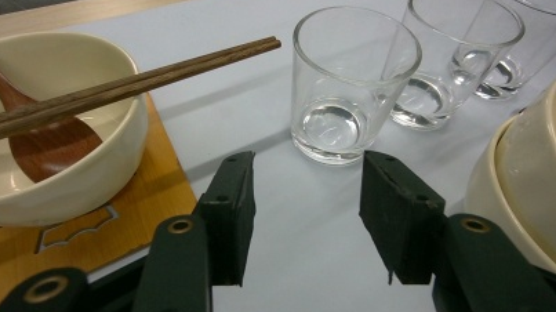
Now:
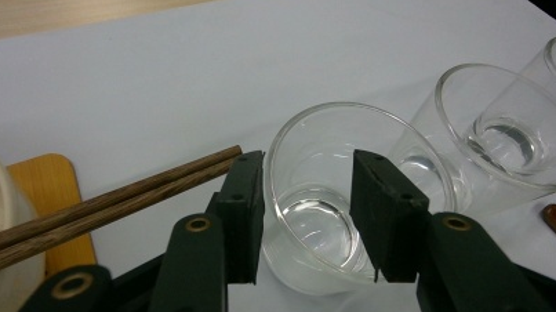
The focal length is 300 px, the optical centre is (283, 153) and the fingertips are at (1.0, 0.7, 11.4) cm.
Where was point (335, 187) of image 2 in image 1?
[348, 96]
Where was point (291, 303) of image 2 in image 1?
[316, 171]
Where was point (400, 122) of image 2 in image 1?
[393, 21]
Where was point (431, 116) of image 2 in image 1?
[415, 23]
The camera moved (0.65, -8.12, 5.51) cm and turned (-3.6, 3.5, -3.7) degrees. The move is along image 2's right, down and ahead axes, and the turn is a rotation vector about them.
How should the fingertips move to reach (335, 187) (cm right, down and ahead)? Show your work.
In image 1: (348, 96)
Lens distortion: small
With the camera's turn undone = (348, 96) rotated by (3.6, -3.5, 3.7) degrees = (334, 81)
Parallax in y = 81 - 187 = -106 px
Pixels from centre = 81 - 153 = -72 px
Depth = (focal length · move down - pixels from centre · move ahead) / parallax = (300 · (-8.12) - (-72) · 5.51) / (-106) = (-2436 - (-396.72)) / (-106) = -2039.28 / (-106) = 19.2 cm
Right of the camera = (x - centre x) · depth / focal length = (335 - 283) · 19.2 / 300 = 3.3 cm
Down from the camera = (y - centre y) · depth / focal length = (187 - 153) · 19.2 / 300 = 2.2 cm
Offset = (right, down, depth) - fingertips = (3.3, 2.2, 19.2) - (1.0, 0.7, 11.4) = (2.3, 1.5, 7.8) cm
Would the fingertips close on that exact spot? no
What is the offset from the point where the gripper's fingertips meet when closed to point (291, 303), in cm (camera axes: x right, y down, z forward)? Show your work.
In image 1: (316, 171)
Lens distortion: small
With the camera's turn undone = (316, 171) rotated by (3.6, -3.5, 3.7) degrees = (297, 154)
Parallax in y = 154 - 303 = -149 px
Pixels from centre = 154 - 153 = 1 px
Depth = (focal length · move down - pixels from centre · move ahead) / parallax = (300 · (-8.12) - 1 · 5.51) / (-149) = (-2436 - 5.51) / (-149) = -2441.51 / (-149) = 16.4 cm
Right of the camera = (x - centre x) · depth / focal length = (291 - 283) · 16.4 / 300 = 0.4 cm
Down from the camera = (y - centre y) · depth / focal length = (303 - 153) · 16.4 / 300 = 8.2 cm
Offset = (right, down, depth) - fingertips = (0.4, 8.2, 16.4) - (1.0, 0.7, 11.4) = (-0.6, 7.5, 5.0) cm
Would the fingertips close on that exact spot? no
